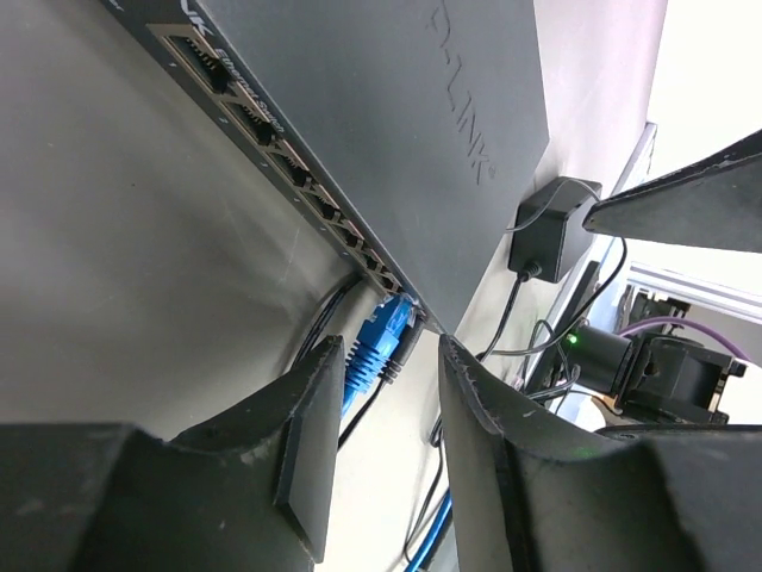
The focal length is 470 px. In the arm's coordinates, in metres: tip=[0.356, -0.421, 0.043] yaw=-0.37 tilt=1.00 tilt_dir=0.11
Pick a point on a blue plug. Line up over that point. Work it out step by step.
Blue plug: pixel (379, 334)
Spot straight below the gripper: (380, 342)
Error right in the image ≈ 0.001 m
Error up in the image ≈ 0.003 m
Image right, in the arm's axes = (cos(yaw), sin(yaw)) = (cos(-0.37), sin(-0.37)) = (0.932, -0.362)
Image up, in the arm's axes = (-sin(yaw), cos(yaw)) = (0.362, 0.932)
Move = error right × image right + error up × image up = 0.001 × (0.932, -0.362) + 0.003 × (0.362, 0.932) = (0.002, 0.002) m
Goal = tip + move = (0.356, -0.421) + (0.002, 0.002) = (0.358, -0.419) m
Distance to move = √(0.002² + 0.002²) = 0.003 m
Lined up before the move (within 0.02 m)? 0.003 < 0.02, so yes
